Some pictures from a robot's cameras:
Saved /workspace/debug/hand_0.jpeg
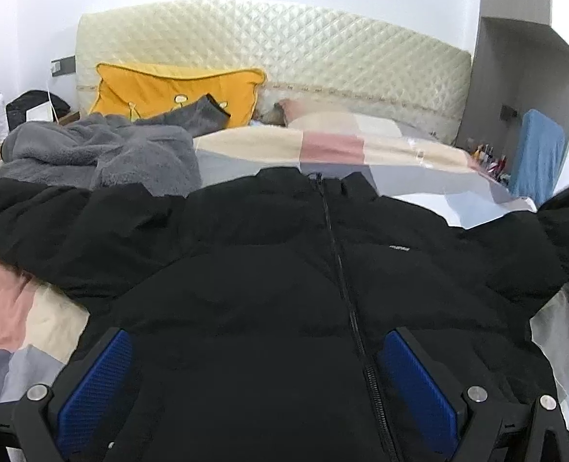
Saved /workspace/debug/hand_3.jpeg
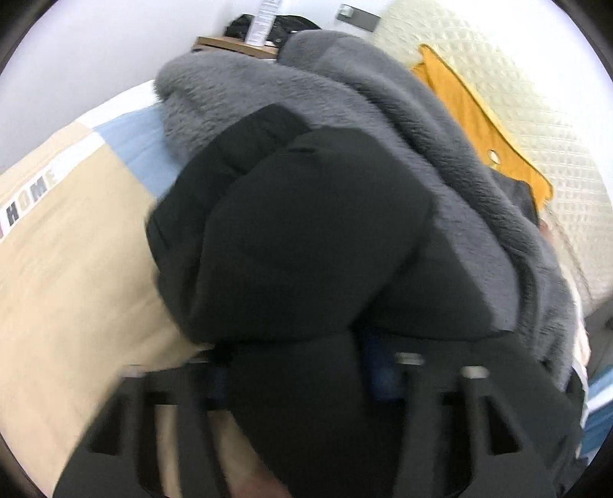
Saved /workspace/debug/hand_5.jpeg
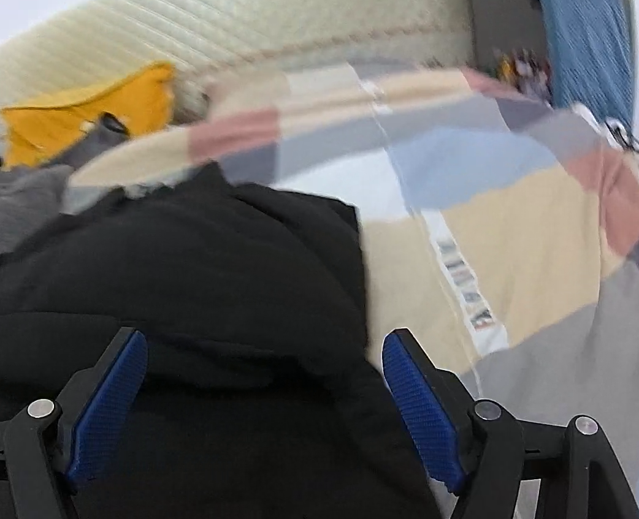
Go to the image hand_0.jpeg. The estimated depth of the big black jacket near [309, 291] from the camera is 324 millimetres.
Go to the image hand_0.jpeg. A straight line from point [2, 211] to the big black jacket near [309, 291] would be 534 millimetres long.
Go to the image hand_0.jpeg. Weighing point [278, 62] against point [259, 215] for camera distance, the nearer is point [259, 215].
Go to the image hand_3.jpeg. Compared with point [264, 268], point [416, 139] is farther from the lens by 104 millimetres.
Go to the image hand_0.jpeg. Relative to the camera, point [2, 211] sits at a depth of 351 millimetres.
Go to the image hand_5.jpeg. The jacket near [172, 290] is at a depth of 221 millimetres.
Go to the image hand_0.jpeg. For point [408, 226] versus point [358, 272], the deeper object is point [408, 226].
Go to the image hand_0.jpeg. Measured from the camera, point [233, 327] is 274 millimetres away.
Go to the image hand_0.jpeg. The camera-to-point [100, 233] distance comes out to 314 millimetres.
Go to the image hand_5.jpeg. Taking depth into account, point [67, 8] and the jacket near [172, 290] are 1298 millimetres apart.
